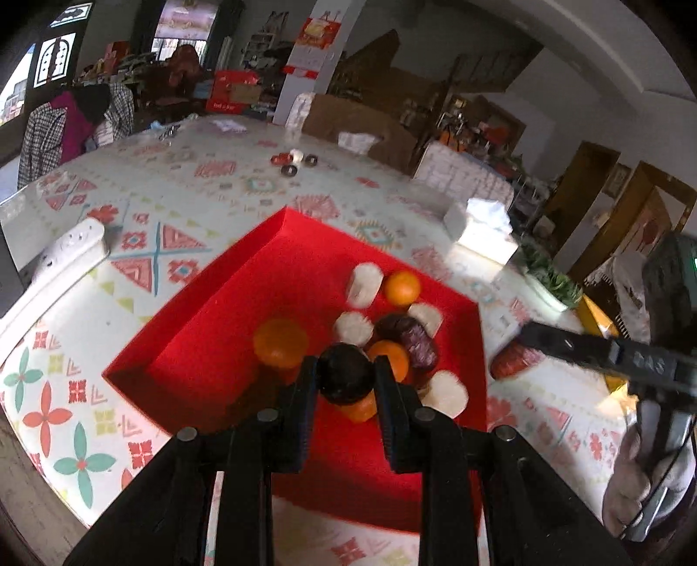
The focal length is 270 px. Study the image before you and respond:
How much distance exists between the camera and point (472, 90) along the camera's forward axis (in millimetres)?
3079

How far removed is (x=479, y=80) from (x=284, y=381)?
5005mm

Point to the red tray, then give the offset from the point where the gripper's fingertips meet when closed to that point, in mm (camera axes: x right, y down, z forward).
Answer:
(209,322), offset (-98, -14, 44)

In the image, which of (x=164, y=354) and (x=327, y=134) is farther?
(x=327, y=134)

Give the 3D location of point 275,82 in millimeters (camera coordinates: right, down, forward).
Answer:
(-687, -2029, 1915)

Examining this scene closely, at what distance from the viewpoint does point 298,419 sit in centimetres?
7.1

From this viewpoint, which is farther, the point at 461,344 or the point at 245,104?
the point at 245,104

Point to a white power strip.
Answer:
[57,270]

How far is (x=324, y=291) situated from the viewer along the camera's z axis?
23.8 cm

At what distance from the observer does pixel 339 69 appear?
8.073 ft

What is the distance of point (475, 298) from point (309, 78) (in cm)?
249.3

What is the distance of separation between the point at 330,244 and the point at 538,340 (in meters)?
0.207

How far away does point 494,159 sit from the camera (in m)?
2.315

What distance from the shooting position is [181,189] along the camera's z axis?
0.931ft

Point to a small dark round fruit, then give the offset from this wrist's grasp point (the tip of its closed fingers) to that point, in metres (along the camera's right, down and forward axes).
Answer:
(346,379), offset (0.000, -0.001, -0.030)

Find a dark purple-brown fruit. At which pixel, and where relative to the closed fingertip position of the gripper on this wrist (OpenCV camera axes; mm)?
(410, 338), offset (46, -2, 61)

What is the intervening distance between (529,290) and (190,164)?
0.660 m

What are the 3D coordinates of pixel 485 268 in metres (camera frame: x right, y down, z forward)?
(0.244, -0.044, 0.425)

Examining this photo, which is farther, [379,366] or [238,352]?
[238,352]

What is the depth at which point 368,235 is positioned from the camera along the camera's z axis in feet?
1.140

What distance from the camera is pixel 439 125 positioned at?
225.8 cm
